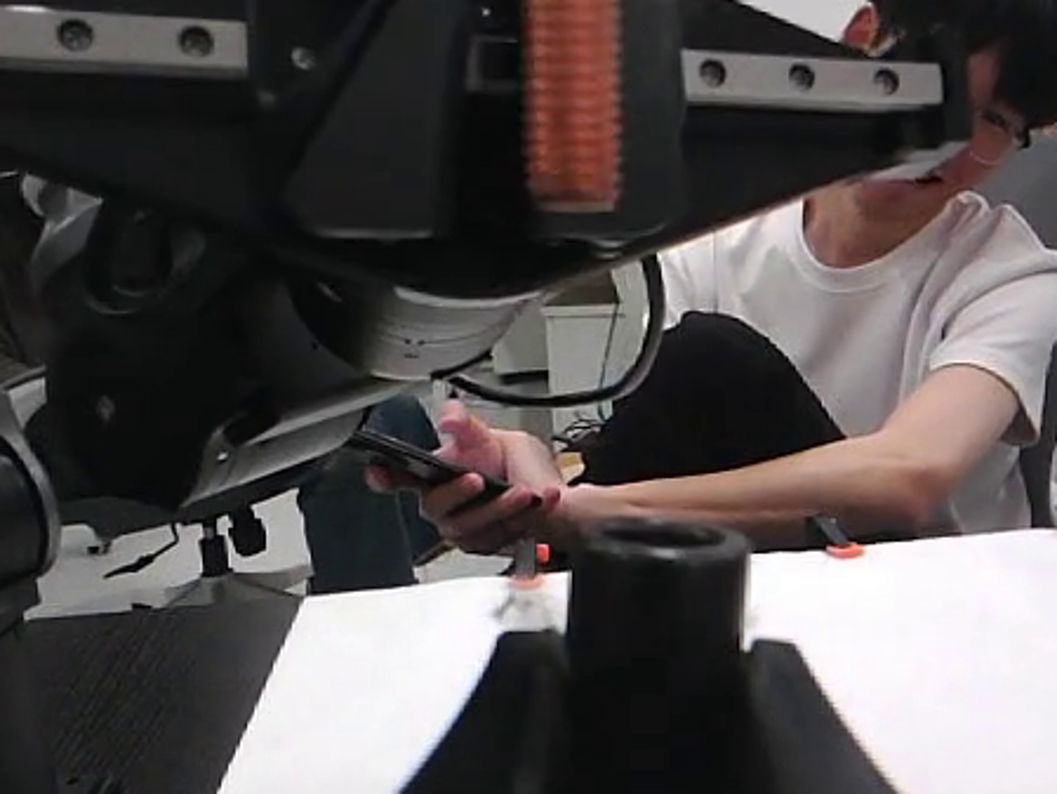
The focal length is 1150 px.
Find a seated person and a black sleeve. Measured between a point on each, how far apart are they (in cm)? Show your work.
Seated person: pixel (879, 349), depth ≈ 95.6 cm
Black sleeve: pixel (643, 696), depth ≈ 10.1 cm
Offset across the image ≈ 21.2 cm
Depth offset = 95.6 − 10.1 = 85.5 cm
Total distance = √(offset across the image² + depth offset²) = √(21.2² + 85.5²) = 88.1 cm
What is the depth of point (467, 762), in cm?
9.0
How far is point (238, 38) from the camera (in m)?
0.137
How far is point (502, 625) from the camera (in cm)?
62.9
